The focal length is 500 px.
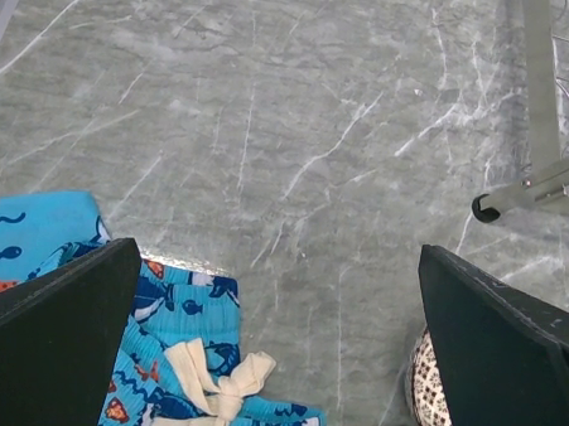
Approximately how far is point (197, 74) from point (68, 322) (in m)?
0.305

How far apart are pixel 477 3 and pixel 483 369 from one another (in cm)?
45.9

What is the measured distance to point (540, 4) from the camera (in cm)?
38.9

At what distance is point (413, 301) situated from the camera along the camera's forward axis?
372 millimetres

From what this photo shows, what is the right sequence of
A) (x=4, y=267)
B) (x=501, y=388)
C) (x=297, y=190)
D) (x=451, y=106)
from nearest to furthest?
(x=501, y=388) < (x=4, y=267) < (x=297, y=190) < (x=451, y=106)

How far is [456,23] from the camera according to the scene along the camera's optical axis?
45.2cm

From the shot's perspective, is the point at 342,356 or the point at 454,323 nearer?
the point at 454,323

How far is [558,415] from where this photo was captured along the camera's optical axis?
0.070 m

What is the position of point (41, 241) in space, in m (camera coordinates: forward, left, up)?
(0.315, 0.154, -0.018)

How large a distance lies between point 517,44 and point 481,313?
17.58 inches

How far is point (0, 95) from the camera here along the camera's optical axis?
0.345m

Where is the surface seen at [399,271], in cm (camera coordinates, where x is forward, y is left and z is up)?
(37.5, -8.7, -4.4)

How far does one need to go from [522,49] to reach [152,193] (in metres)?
0.370

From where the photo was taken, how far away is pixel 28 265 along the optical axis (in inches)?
12.20

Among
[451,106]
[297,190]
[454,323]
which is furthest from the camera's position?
[451,106]

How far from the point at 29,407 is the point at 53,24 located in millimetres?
350

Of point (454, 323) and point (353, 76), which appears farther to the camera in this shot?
point (353, 76)

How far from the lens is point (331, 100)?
0.401 m

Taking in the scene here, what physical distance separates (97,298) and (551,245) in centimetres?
39.7

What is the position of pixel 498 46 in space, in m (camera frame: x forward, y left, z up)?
(0.456, -0.204, 0.159)

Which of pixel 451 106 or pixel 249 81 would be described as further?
pixel 451 106

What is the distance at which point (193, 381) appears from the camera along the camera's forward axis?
12.04 inches

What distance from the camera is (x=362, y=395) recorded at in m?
0.346
